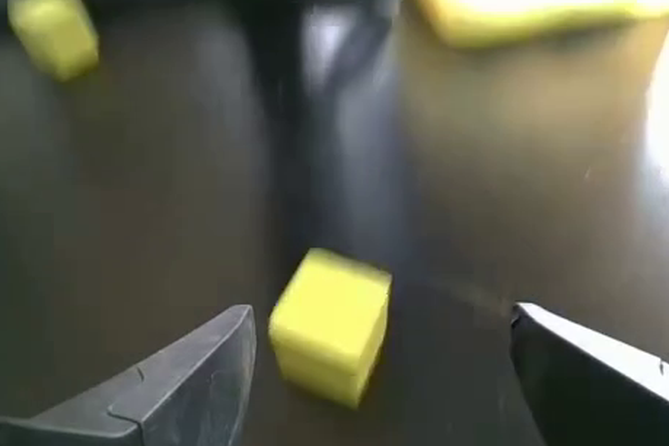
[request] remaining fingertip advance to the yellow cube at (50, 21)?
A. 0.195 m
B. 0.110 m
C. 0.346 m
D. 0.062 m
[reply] A
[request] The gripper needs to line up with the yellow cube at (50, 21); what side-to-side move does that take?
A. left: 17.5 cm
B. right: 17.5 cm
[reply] A
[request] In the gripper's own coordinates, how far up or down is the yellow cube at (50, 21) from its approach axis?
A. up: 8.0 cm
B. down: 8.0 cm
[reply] A
